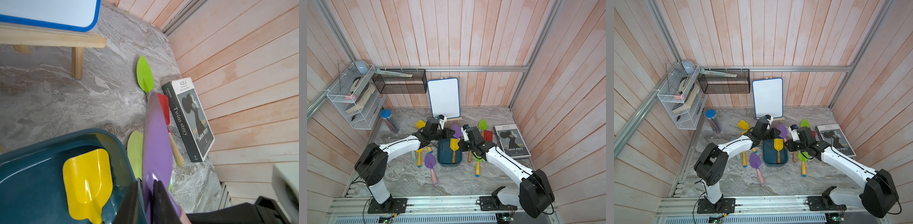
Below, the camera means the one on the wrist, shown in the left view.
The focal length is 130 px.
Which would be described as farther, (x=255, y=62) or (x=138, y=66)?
(x=255, y=62)

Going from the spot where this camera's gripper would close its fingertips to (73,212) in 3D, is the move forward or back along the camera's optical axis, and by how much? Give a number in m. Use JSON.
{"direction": "forward", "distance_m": 0.070}

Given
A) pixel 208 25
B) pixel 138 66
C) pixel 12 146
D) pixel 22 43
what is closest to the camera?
pixel 22 43

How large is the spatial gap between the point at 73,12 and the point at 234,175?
74.2cm

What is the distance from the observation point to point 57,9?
0.139 meters

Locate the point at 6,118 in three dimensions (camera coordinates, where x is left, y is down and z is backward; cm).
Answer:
(18.4, 0.7, -15.5)

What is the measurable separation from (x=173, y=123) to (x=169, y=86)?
4.56 inches

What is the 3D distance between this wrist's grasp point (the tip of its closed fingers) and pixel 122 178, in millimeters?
122

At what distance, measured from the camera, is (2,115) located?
15.4cm

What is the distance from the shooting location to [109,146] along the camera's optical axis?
19.7cm

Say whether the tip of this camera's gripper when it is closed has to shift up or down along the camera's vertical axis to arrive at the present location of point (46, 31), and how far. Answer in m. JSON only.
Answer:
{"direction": "up", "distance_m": 0.135}

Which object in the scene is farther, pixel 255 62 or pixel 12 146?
pixel 255 62

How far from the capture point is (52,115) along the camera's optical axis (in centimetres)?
19.1

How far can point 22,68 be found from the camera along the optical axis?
0.181 m

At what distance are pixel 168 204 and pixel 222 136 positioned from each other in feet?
1.969

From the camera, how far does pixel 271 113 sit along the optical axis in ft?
1.536

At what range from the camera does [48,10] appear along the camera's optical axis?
0.134m

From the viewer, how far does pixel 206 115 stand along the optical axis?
23.44 inches

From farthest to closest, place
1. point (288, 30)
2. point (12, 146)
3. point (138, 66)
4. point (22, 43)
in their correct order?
point (288, 30), point (138, 66), point (12, 146), point (22, 43)

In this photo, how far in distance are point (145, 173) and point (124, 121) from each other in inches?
8.22

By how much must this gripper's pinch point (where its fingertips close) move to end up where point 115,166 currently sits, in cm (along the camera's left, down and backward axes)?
(5.3, 3.3, -11.1)

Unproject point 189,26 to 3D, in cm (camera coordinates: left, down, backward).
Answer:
(-17.4, -35.2, -56.8)

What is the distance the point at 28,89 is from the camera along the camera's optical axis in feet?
0.588

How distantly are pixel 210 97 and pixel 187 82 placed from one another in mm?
153

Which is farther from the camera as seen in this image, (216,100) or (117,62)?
(216,100)

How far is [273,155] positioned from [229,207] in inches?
20.31

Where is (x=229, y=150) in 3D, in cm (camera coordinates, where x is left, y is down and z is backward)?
(-35.6, 16.2, -56.7)
